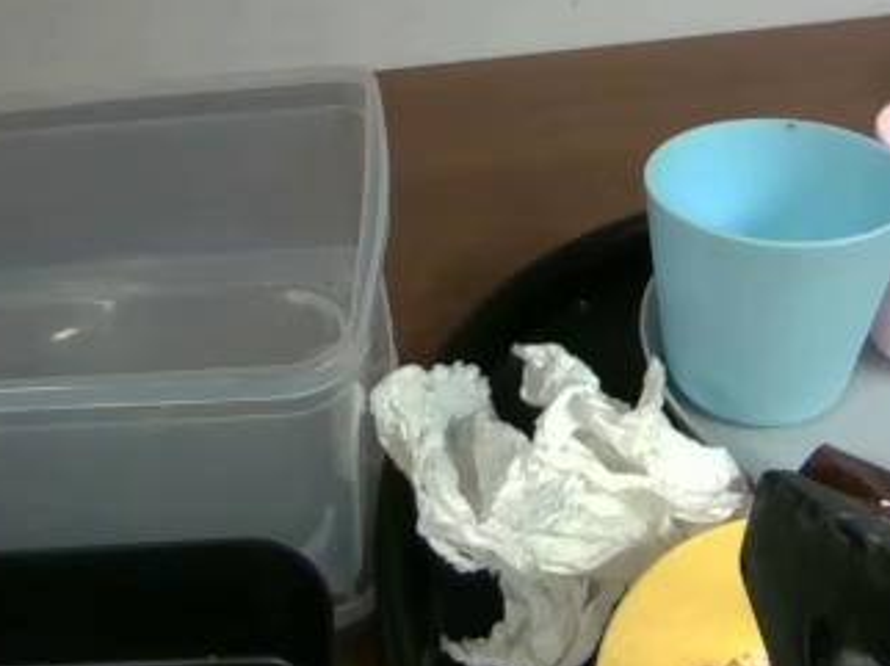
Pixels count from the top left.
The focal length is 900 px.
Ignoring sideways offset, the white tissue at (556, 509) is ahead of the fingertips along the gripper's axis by 0.109 metres.
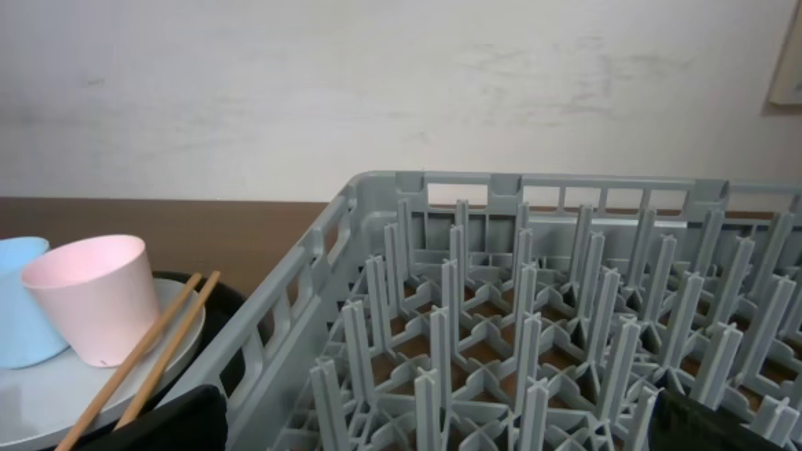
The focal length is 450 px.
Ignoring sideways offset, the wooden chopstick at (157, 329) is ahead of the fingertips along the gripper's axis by 0.213 metres.
